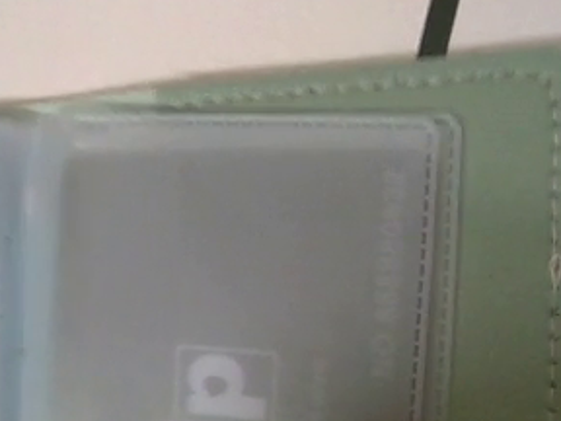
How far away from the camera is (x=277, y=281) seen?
10.9cm

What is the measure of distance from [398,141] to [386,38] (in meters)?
0.016

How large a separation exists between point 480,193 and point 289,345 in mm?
32

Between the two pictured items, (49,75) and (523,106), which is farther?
(49,75)

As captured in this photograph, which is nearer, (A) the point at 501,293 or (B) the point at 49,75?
(A) the point at 501,293

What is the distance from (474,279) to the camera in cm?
10.3

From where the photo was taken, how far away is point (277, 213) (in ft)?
0.366

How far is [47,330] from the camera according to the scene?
0.116 metres

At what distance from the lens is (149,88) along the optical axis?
124 mm

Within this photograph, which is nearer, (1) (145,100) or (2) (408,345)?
(2) (408,345)

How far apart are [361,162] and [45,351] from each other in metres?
0.055

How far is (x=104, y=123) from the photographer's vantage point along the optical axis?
124 mm

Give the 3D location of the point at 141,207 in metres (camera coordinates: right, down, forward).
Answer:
(-0.021, 0.000, 0.117)

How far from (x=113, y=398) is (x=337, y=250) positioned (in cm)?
4.0

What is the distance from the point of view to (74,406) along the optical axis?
0.112m

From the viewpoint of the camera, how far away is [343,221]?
10.9cm

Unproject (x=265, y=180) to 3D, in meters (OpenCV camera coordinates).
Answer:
(-0.002, -0.004, 0.114)

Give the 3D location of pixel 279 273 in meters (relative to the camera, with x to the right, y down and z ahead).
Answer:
(0.000, 0.009, 0.109)

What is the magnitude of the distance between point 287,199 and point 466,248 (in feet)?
0.084

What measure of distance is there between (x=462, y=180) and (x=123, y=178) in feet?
0.163

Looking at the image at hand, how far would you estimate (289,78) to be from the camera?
11.8cm
